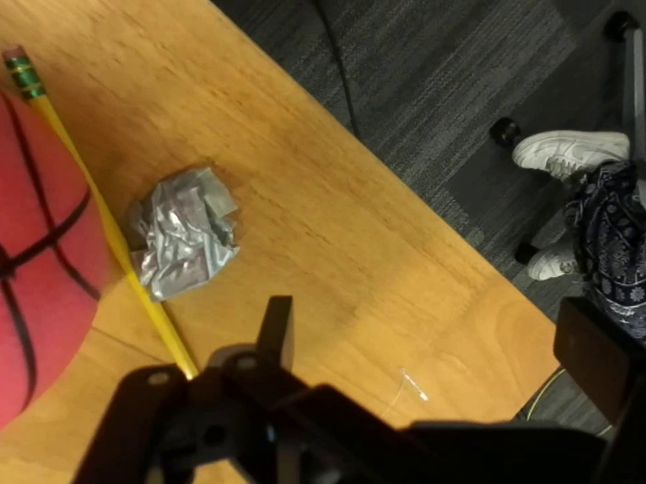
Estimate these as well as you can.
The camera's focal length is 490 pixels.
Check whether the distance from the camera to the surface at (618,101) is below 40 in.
No
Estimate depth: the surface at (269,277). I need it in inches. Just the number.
9.8
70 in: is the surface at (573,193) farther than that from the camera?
No
